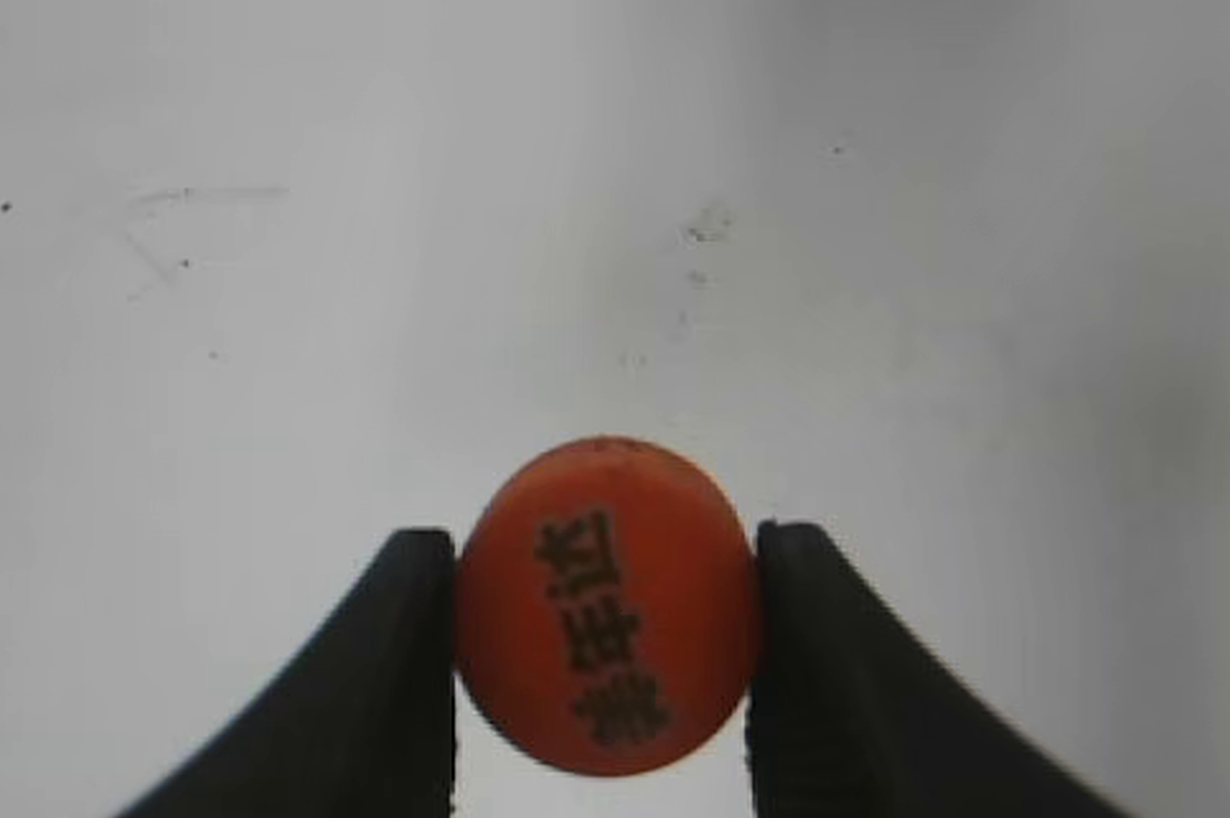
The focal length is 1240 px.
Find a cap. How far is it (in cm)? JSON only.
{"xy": [608, 603], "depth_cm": 11.3}
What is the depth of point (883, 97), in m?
0.21
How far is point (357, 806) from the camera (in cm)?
7.7
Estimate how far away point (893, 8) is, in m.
0.21
